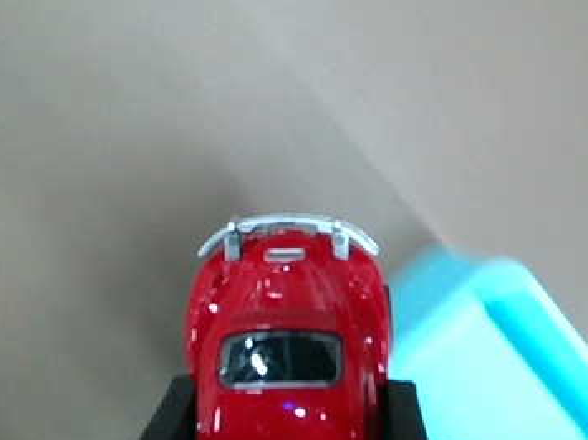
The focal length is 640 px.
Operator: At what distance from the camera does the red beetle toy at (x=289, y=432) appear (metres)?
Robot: About 0.12 meters.
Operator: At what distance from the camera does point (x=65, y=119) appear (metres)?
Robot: About 0.33 meters.
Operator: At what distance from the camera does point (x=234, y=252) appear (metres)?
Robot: About 0.14 meters.
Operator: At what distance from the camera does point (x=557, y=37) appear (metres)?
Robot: About 0.34 meters.
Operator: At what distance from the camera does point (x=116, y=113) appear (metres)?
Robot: About 0.33 meters.
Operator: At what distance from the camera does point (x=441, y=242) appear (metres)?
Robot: About 0.35 meters.
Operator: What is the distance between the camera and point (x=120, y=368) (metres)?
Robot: About 0.35 meters.
